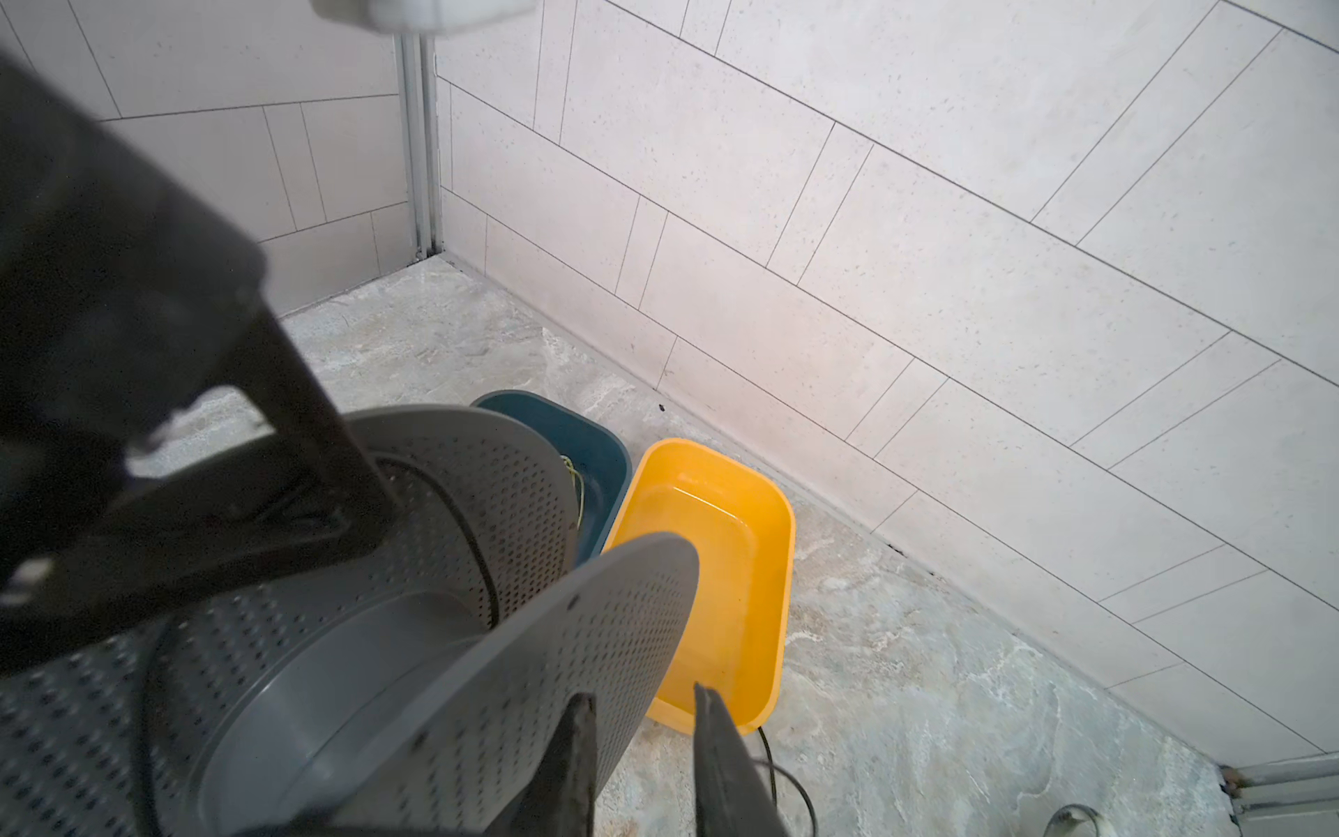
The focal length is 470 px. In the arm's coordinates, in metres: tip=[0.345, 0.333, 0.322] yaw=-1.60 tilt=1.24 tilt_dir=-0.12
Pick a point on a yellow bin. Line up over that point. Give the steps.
Yellow bin: pixel (694, 495)
Where the gripper would land: below the picture
Gap right in the picture ≈ 0.135 m
Gap up in the picture ≈ 0.298 m
Picture right, in the arm's axes = (cos(yaw), sin(yaw)) = (cos(-1.60), sin(-1.60)) = (-0.029, -1.000)
Picture up, in the arm's axes = (-sin(yaw), cos(yaw)) = (1.000, -0.029)
Move = gap right * picture right + gap up * picture up = 0.135 * (-0.029, -1.000) + 0.298 * (1.000, -0.029) = (0.294, -0.144) m
New position = tip + move = (0.345, 0.333) + (0.294, -0.144) = (0.639, 0.189) m
Length of the move = sqrt(0.294^2 + (-0.144)^2) = 0.327 m
Lined up before moving (within 0.02 m)? 0.327 >= 0.02, so no
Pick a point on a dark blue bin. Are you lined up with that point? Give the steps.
Dark blue bin: pixel (574, 434)
Where the gripper would land: below the picture
Gap right in the picture ≈ -0.007 m
Gap up in the picture ≈ 0.313 m
Picture right, in the arm's axes = (cos(yaw), sin(yaw)) = (cos(-1.60), sin(-1.60)) = (-0.029, -1.000)
Picture up, in the arm's axes = (-sin(yaw), cos(yaw)) = (1.000, -0.029)
Move = gap right * picture right + gap up * picture up = -0.007 * (-0.029, -1.000) + 0.313 * (1.000, -0.029) = (0.313, -0.002) m
New position = tip + move = (0.345, 0.333) + (0.313, -0.002) = (0.658, 0.331) m
Length of the move = sqrt(0.313^2 + (-0.002)^2) = 0.313 m
Lined up (within 0.02 m)? 0.313 >= 0.02, so no
